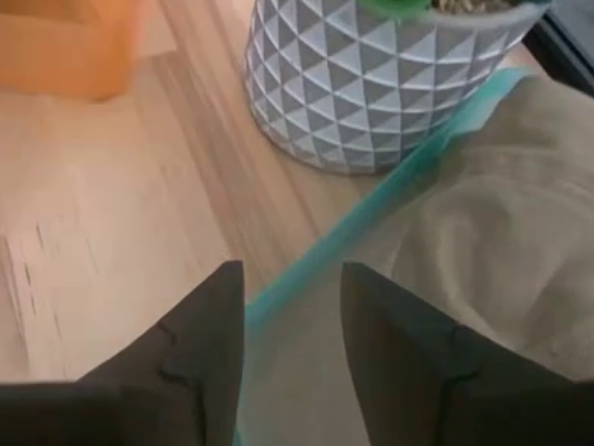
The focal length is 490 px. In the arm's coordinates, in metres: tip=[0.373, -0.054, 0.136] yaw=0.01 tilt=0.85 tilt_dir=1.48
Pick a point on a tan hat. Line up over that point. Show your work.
Tan hat: at (562, 251)
Where the gripper would land: (240, 376)
Offset right in the picture ≈ 0.112 m
Offset up in the picture ≈ 0.034 m
Picture right, in the arm's axes = (cos(yaw), sin(yaw)) = (cos(0.01), sin(0.01)) = (1.000, 0.010)
Picture up, in the arm's axes = (-sin(yaw), cos(yaw)) = (-0.010, 1.000)
Move = offset right * picture right + offset up * picture up = 0.112 * (1.000, 0.010) + 0.034 * (-0.010, 1.000) = (0.112, 0.035) m
Goal = tip + move = (0.373, -0.054) + (0.112, 0.035) = (0.485, -0.019) m
Length of the move = sqrt(0.112^2 + 0.035^2) = 0.117 m
Lined up to begin with (within 0.02 m)? 0.117 >= 0.02, so no
